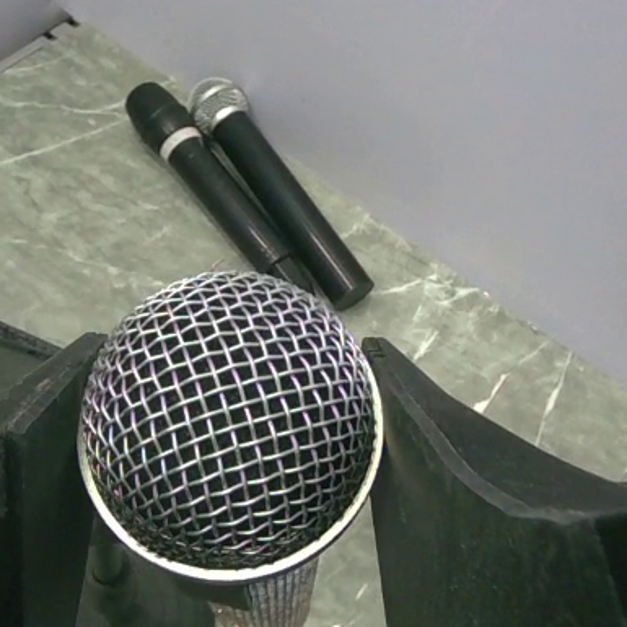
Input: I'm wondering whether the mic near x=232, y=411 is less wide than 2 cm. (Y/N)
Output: N
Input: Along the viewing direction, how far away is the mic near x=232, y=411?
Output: roughly 10.3 cm
